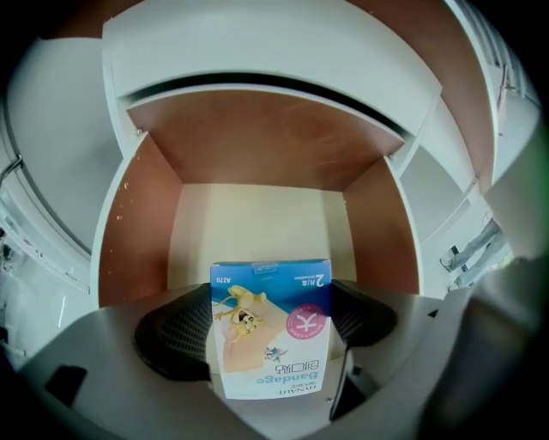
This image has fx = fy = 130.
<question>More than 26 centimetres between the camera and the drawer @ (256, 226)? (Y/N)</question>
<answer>N</answer>
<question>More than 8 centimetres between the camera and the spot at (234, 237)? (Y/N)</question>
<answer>Y</answer>
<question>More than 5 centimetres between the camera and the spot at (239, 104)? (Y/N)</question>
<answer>Y</answer>
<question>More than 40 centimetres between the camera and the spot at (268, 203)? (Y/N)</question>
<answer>N</answer>
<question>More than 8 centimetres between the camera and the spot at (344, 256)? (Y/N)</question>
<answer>Y</answer>
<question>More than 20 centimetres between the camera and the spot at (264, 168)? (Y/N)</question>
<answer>N</answer>
